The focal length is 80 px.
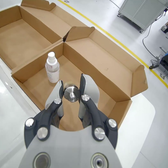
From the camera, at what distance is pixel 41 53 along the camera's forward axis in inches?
9.16

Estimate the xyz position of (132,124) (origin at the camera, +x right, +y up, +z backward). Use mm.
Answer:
(188, -158, -314)

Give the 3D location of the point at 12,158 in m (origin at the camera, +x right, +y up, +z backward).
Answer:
(-0.197, -0.211, -0.173)

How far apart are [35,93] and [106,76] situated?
254 mm

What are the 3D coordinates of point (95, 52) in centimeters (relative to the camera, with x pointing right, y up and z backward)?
(4.9, 14.3, -34.3)

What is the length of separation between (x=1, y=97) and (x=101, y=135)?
323 mm

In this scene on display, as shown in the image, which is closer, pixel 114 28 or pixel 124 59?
pixel 124 59

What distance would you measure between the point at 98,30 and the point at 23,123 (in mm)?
1862

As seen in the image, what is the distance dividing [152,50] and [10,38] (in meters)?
2.559

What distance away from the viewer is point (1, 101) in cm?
20.7

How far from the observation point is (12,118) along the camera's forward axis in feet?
0.669

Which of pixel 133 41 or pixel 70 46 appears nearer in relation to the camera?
pixel 70 46

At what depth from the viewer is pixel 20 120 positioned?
20.9cm

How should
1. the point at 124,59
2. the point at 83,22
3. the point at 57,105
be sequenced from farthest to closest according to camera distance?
the point at 83,22
the point at 124,59
the point at 57,105

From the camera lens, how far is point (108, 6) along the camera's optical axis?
7.245ft

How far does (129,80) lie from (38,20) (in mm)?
468

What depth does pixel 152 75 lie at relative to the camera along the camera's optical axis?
147.5 centimetres

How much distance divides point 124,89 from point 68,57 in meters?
0.253

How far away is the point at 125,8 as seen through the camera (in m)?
1.829

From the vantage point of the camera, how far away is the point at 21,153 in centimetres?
18.5

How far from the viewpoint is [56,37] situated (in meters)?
0.291

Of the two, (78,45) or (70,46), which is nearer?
(70,46)

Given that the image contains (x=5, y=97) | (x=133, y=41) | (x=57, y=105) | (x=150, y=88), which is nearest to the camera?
(x=57, y=105)
